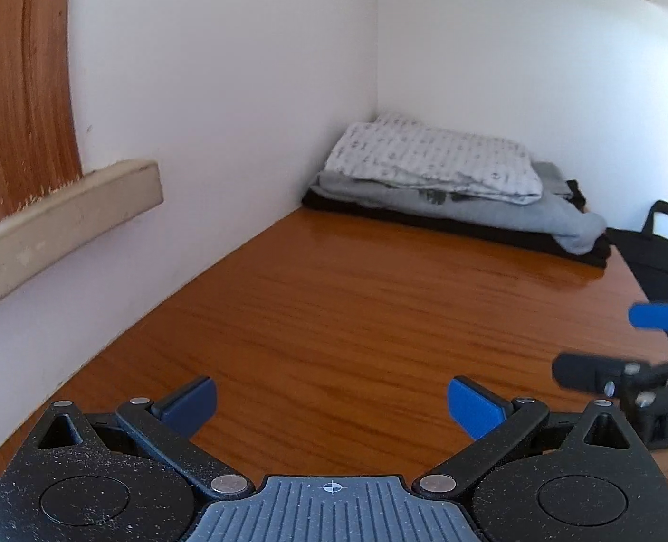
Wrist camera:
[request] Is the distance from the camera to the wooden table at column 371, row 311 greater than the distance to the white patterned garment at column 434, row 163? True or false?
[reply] False.
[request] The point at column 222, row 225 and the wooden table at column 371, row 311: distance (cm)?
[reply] The estimated distance from the wooden table at column 371, row 311 to the point at column 222, row 225 is 15.6 cm.
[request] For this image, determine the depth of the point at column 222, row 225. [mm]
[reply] In camera coordinates, the point at column 222, row 225 has a depth of 310 mm.
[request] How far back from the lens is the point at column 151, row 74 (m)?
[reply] The range from the camera to the point at column 151, row 74 is 0.196 m.
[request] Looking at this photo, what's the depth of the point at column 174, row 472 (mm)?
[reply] The camera is separated from the point at column 174, row 472 by 58 mm.
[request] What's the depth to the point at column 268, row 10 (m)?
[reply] The distance from the camera to the point at column 268, row 10 is 0.277 m.
